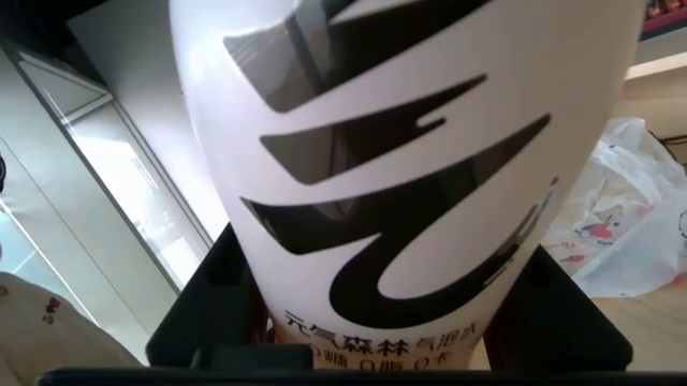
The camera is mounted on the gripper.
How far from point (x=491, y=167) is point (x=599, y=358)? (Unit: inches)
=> 1.8 inches.
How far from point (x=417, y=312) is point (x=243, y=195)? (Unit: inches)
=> 1.5 inches.
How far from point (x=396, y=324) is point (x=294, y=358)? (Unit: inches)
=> 0.8 inches.
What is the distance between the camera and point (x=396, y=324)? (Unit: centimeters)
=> 6.9 centimeters.
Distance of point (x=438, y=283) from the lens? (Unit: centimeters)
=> 6.3 centimeters.
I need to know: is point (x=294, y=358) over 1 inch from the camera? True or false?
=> True.
